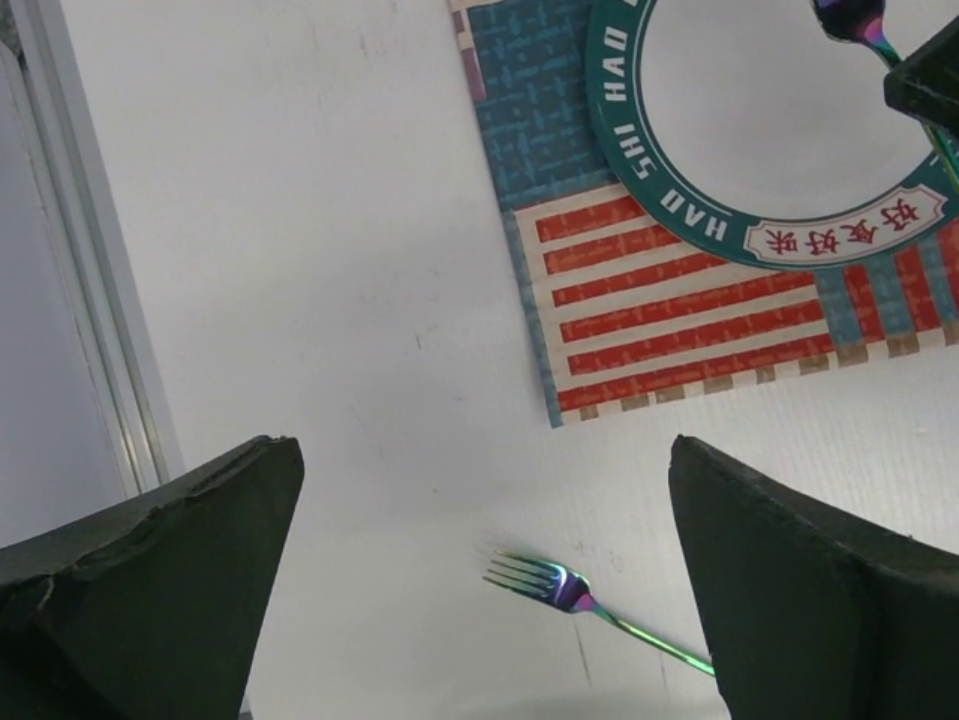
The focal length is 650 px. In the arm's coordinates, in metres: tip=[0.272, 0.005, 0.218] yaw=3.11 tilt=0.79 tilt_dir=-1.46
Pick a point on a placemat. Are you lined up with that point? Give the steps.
Placemat: at (664, 323)
Spot straight below the gripper: (536, 364)
Gap right in the picture ≈ 0.064 m
Gap up in the picture ≈ 0.021 m
Picture right, in the arm's axes = (cos(yaw), sin(yaw)) = (cos(3.11), sin(3.11)) = (-1.000, 0.032)
Picture up, in the arm's axes = (-sin(yaw), cos(yaw)) = (-0.032, -1.000)
Move = gap right × picture right + gap up × picture up = 0.064 × (-1.000, 0.032) + 0.021 × (-0.032, -1.000) = (-0.065, -0.019) m
New position = tip + move = (0.272, 0.005) + (-0.065, -0.019) = (0.207, -0.014) m
Length of the move = √((-0.065)² + (-0.019)²) = 0.068 m
Lined up (within 0.02 m)? 0.068 ≥ 0.02, so no
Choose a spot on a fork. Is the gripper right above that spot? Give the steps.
Fork: at (535, 578)
Spot straight below the gripper: (536, 364)
Gap right in the picture ≈ 0.000 m
Gap up in the picture ≈ -0.119 m
Picture right, in the arm's axes = (cos(yaw), sin(yaw)) = (cos(3.11), sin(3.11)) = (-1.000, 0.032)
Picture up, in the arm's axes = (-sin(yaw), cos(yaw)) = (-0.032, -1.000)
Move = gap right × picture right + gap up × picture up = 0.000 × (-1.000, 0.032) + (-0.119) × (-0.032, -1.000) = (0.004, 0.119) m
New position = tip + move = (0.272, 0.005) + (0.004, 0.119) = (0.276, 0.124) m
Length of the move = √(0.004² + 0.119²) = 0.119 m
Lined up (within 0.02 m)? 0.119 ≥ 0.02, so no
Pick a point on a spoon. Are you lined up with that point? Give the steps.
Spoon: at (862, 33)
Spot straight below the gripper: (536, 364)
Gap right in the picture ≈ 0.123 m
Gap up in the picture ≈ 0.129 m
Picture right, in the arm's axes = (cos(yaw), sin(yaw)) = (cos(3.11), sin(3.11)) = (-1.000, 0.032)
Picture up, in the arm's axes = (-sin(yaw), cos(yaw)) = (-0.032, -1.000)
Move = gap right × picture right + gap up × picture up = 0.123 × (-1.000, 0.032) + 0.129 × (-0.032, -1.000) = (-0.127, -0.125) m
New position = tip + move = (0.272, 0.005) + (-0.127, -0.125) = (0.145, -0.120) m
Length of the move = √((-0.127)² + (-0.125)²) = 0.178 m
Lined up (within 0.02 m)? 0.178 ≥ 0.02, so no
